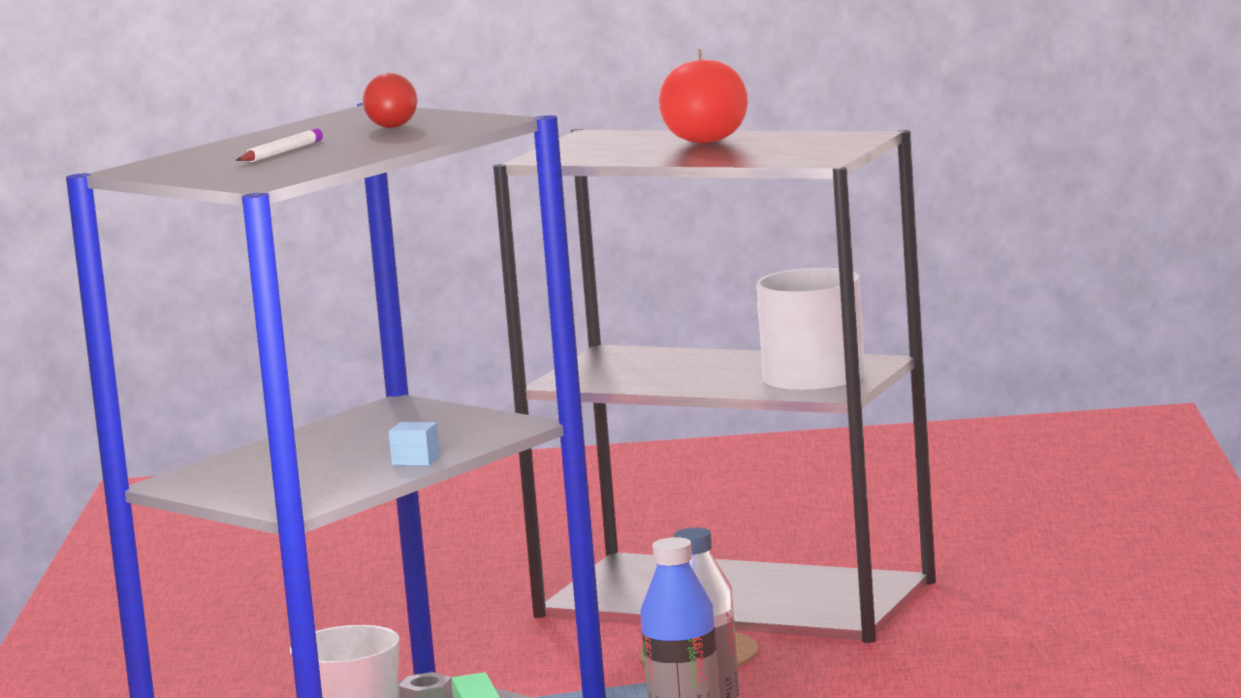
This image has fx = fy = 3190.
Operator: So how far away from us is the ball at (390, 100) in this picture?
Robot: ~2.47 m
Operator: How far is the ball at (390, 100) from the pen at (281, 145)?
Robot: ~0.10 m
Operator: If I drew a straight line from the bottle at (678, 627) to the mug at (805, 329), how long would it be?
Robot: ~0.37 m
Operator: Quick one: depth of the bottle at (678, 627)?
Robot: ~2.47 m
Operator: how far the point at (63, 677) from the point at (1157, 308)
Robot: ~3.25 m
